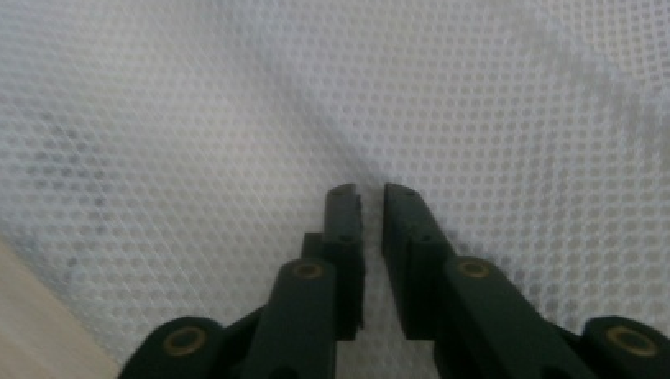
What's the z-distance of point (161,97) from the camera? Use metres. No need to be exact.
roughly 0.13 m
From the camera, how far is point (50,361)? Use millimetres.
roughly 112 mm
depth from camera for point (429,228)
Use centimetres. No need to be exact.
roughly 8 cm
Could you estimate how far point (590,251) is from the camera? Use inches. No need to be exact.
roughly 4 in
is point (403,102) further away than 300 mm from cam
no
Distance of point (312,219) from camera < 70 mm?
no
